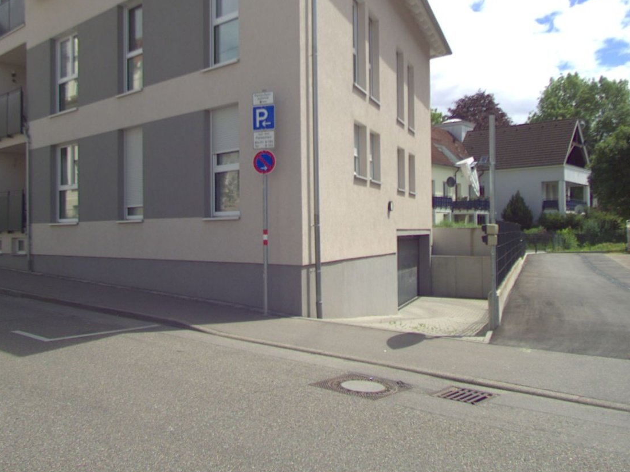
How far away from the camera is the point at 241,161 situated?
10.5 meters

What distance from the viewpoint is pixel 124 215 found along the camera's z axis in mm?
13300

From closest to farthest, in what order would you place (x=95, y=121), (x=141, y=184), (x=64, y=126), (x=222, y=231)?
(x=222, y=231)
(x=141, y=184)
(x=95, y=121)
(x=64, y=126)

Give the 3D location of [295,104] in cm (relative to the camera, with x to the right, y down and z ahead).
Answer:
(-34, -218, 969)

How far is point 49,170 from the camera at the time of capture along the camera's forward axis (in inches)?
603

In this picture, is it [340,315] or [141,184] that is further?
[141,184]

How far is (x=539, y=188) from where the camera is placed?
5165 centimetres

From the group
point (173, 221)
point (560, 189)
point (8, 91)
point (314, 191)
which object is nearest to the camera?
point (314, 191)

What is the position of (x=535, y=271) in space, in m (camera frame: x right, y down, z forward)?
(7.01, 1.08, 18.75)

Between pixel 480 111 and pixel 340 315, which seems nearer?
pixel 340 315

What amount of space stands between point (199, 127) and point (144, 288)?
3807 millimetres

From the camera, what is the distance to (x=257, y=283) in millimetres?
10313

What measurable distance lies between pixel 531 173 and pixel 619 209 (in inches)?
305

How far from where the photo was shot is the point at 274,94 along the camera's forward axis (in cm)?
973

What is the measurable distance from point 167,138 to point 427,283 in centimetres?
1266

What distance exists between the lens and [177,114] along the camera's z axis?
11.8 metres

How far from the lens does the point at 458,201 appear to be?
51080mm

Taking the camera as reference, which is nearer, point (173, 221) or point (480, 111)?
point (173, 221)

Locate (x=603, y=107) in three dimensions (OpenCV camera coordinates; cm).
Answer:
(3249, -1411, 6614)

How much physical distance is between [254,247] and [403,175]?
840cm

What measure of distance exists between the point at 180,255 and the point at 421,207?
10.5 m

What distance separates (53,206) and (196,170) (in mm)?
6280

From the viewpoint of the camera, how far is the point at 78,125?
14.3 meters
